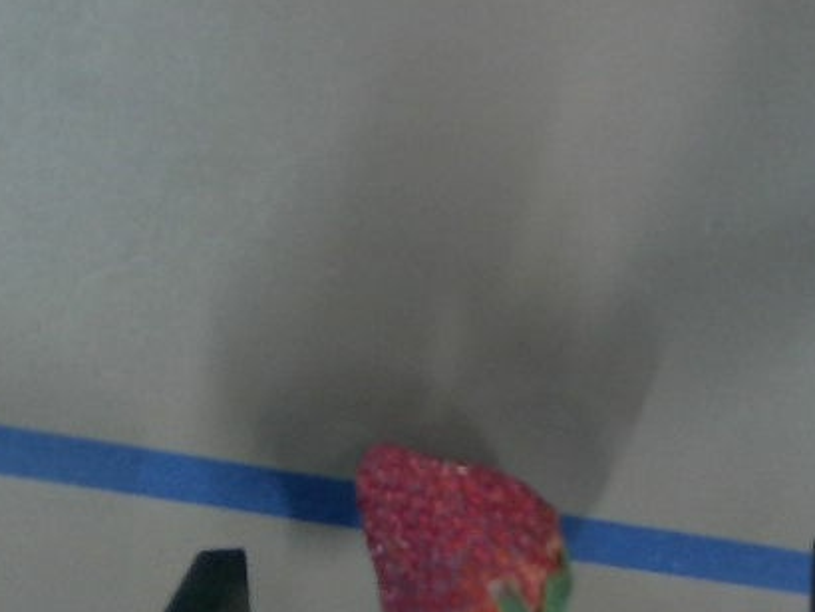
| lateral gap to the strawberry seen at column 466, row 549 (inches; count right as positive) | -0.4 |
